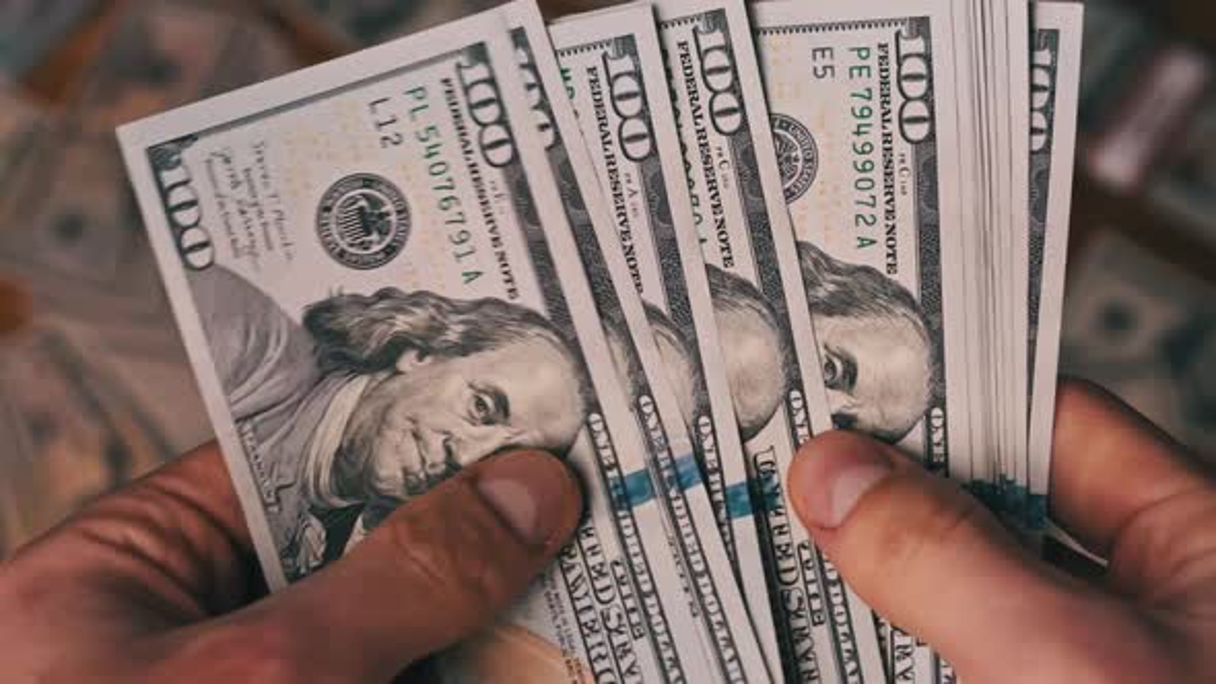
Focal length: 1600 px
1. What depth would a depth sensor at the camera report for the point at column 794, row 83 (cm)? A rough figure will do.
25 centimetres
2. What depth would a depth sensor at the camera report for the federal reserve seal seen at column 363, row 221 (cm)? A rough figure will do.
24 centimetres
3. What depth would a depth sensor at the camera report for the point at column 775, row 157 (cm)? A rough figure will do.
25 centimetres
4. What depth would a depth sensor at the camera report for the point at column 260, row 303 (cm)? A rough figure will do.
24 centimetres
5. What depth would a depth sensor at the camera report for the point at column 1212, row 289 (cm)? A rough figure will do.
30 centimetres
